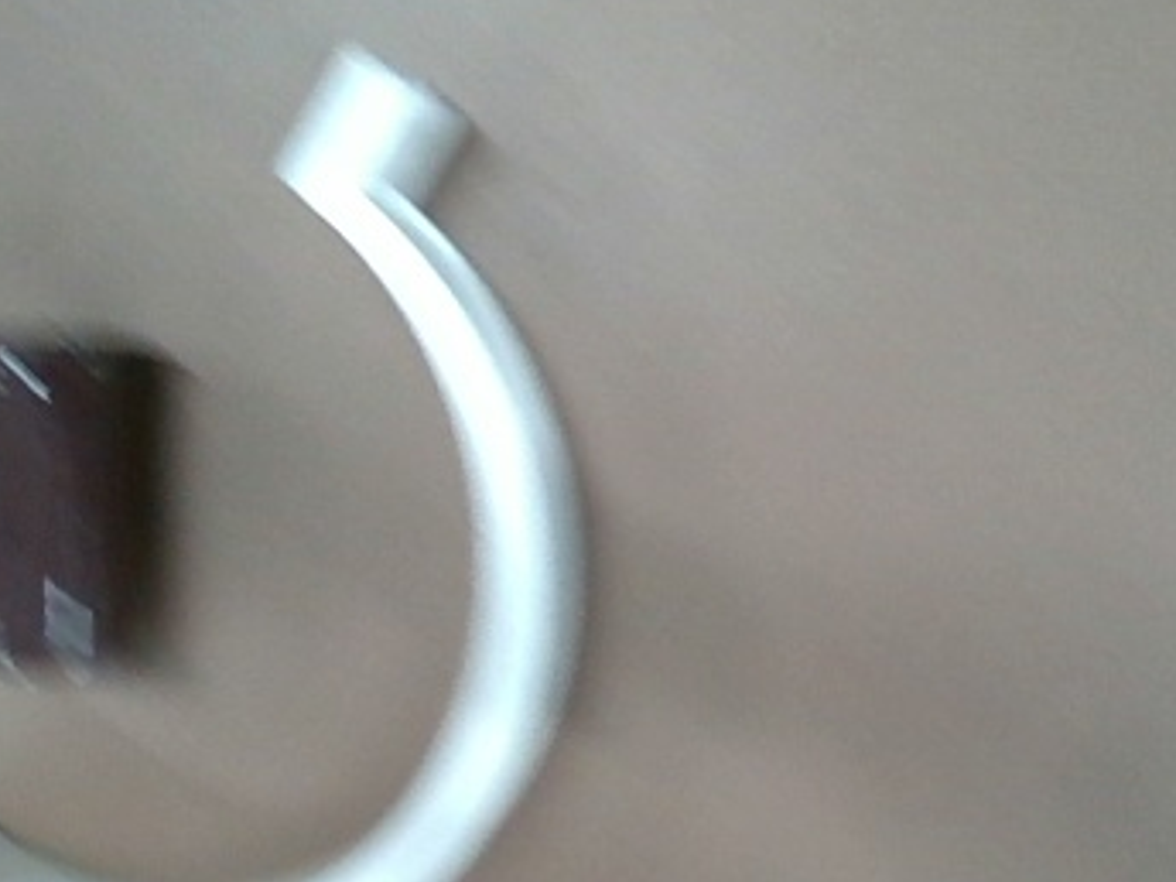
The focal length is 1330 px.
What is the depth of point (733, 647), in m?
0.24
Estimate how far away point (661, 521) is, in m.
0.24
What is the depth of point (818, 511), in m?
0.23
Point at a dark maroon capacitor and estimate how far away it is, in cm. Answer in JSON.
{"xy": [66, 405], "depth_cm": 23.4}
